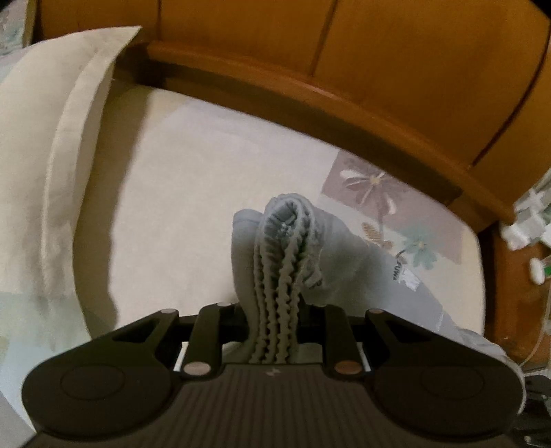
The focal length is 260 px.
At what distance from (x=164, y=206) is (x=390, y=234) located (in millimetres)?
254

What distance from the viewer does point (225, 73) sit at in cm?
29.6

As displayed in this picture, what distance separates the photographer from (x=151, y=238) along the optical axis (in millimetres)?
231

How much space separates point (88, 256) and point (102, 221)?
0.134ft

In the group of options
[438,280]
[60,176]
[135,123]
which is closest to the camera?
[60,176]

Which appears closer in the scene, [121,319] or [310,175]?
[121,319]

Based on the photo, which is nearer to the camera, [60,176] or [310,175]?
[60,176]

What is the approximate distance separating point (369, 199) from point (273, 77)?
197mm

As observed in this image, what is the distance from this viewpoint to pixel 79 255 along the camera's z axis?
8.02 inches

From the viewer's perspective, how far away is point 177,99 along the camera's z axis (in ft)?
1.101

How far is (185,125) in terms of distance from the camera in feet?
1.019

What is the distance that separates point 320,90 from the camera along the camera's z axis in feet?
0.896

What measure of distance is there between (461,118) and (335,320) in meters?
0.304

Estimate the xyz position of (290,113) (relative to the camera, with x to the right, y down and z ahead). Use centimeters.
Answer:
(2.3, -16.7, 33.5)

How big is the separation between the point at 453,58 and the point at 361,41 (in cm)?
11.1

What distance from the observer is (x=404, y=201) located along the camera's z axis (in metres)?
0.309

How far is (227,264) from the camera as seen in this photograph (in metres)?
0.233

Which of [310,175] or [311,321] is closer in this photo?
[311,321]

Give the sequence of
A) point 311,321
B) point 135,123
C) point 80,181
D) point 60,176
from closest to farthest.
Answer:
point 311,321 → point 60,176 → point 80,181 → point 135,123

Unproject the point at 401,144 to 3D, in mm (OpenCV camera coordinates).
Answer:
(160, -109, 279)

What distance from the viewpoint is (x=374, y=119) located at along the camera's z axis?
10.77 inches

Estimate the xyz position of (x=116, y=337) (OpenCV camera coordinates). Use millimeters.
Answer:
(-51, 35, 67)

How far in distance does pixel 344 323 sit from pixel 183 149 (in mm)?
280
